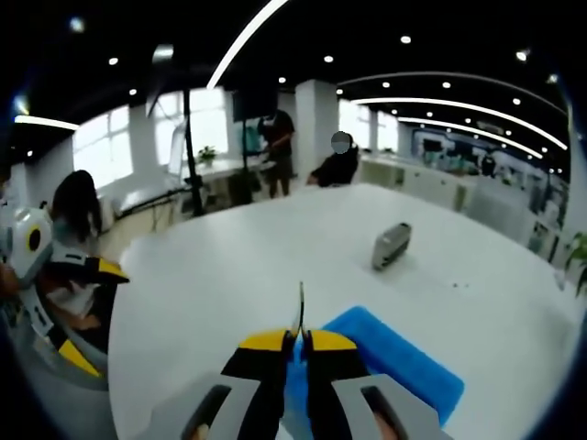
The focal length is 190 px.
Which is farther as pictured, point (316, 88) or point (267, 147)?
point (316, 88)

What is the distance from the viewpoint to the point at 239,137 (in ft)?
4.982

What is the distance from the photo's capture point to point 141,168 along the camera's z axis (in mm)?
2816

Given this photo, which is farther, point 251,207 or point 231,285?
point 251,207

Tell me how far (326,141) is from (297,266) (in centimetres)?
370.7

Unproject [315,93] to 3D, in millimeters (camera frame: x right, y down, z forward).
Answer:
(347, -2570, 2881)

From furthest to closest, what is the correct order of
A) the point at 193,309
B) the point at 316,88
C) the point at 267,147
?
the point at 316,88
the point at 267,147
the point at 193,309

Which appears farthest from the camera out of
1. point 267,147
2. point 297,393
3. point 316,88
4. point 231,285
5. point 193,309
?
point 316,88

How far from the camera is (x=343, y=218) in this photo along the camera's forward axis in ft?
1.913

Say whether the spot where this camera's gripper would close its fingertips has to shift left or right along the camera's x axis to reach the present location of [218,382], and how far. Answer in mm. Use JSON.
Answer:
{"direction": "left", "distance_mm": 31}

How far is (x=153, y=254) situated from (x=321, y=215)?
504mm

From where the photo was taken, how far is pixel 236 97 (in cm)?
137.1

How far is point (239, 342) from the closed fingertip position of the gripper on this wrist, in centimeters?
14.7

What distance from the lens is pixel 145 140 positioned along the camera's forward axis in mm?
2652

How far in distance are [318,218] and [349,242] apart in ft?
0.532

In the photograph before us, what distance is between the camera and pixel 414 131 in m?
4.590

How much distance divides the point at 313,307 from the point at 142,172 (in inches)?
167.58

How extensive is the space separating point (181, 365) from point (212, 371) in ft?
0.150

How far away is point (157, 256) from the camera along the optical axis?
0.396 metres

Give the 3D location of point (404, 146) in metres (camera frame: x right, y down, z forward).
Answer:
(3.437, -2.735, 4.989)

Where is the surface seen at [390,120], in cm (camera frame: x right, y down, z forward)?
(295.8, -352.9, 482.9)

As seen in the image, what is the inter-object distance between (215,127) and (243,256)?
3987mm

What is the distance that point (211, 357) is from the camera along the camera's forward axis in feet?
0.632

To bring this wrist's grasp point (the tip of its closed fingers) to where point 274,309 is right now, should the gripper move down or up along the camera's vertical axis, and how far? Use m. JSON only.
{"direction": "down", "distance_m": 0.054}

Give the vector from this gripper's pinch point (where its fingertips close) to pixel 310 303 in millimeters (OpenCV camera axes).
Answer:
(18, 48, 159)

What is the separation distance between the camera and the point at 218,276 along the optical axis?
342 mm
